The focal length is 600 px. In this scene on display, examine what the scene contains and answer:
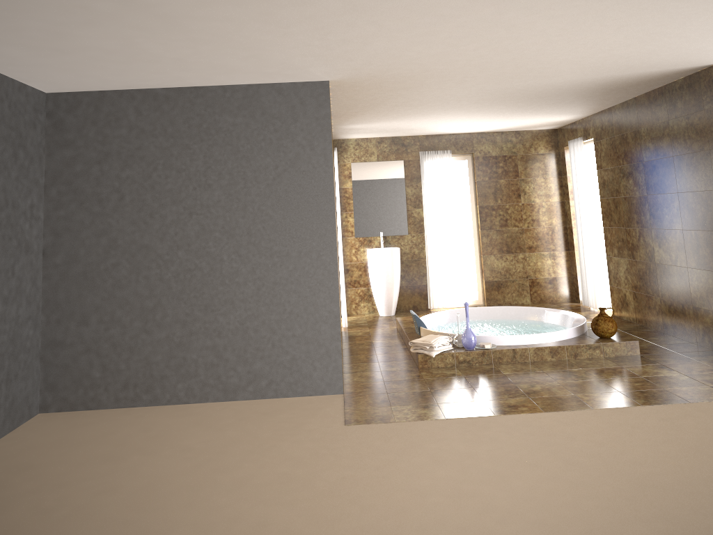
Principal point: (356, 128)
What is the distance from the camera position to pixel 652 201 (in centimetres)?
635

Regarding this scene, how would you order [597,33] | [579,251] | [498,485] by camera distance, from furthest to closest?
[579,251] → [597,33] → [498,485]

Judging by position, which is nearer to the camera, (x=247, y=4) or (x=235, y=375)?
(x=247, y=4)

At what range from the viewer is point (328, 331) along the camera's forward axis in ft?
15.6

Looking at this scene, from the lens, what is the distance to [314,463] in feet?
11.1

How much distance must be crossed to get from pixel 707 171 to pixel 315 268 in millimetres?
3588

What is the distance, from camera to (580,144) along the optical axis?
804cm

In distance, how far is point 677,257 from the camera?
5.92m

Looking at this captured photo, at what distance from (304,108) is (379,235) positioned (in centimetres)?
408

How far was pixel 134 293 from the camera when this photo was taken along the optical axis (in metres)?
4.75

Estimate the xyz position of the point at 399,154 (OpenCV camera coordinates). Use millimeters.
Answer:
(628, 380, 8822)

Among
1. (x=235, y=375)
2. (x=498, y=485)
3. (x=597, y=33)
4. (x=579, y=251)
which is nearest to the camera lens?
(x=498, y=485)

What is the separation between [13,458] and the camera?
3.70 metres

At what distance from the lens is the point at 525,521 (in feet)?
8.66

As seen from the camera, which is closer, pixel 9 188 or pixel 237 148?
pixel 9 188

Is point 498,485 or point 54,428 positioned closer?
point 498,485

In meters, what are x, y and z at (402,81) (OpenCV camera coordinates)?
(0.40, -0.41, 5.24)

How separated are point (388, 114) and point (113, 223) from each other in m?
3.25

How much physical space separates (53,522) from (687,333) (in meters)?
5.50

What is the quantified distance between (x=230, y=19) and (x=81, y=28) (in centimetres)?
86

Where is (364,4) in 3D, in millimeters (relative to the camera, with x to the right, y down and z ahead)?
(44, -679, 3282)

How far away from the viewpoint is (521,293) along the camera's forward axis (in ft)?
28.2

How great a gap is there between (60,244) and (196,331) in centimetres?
129
